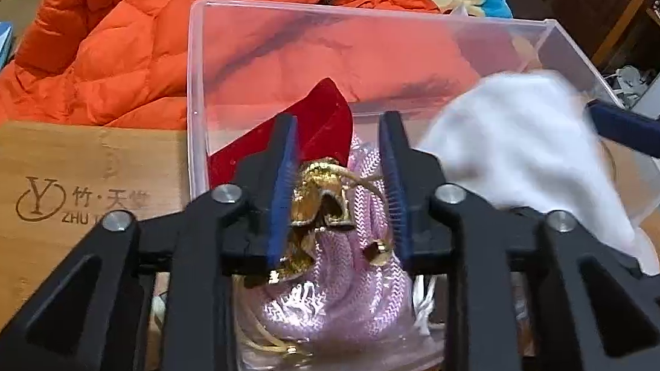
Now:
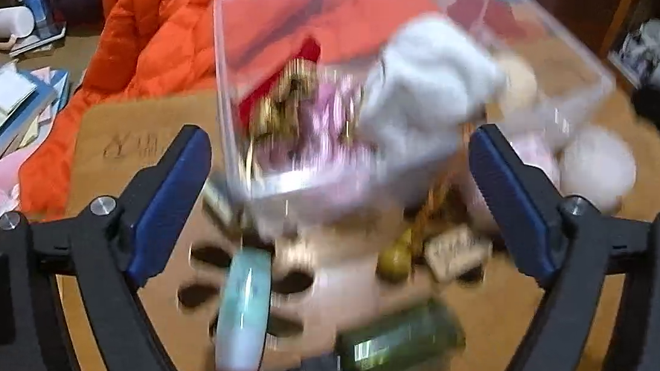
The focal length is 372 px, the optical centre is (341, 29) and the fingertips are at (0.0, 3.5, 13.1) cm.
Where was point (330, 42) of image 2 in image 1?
[336, 69]
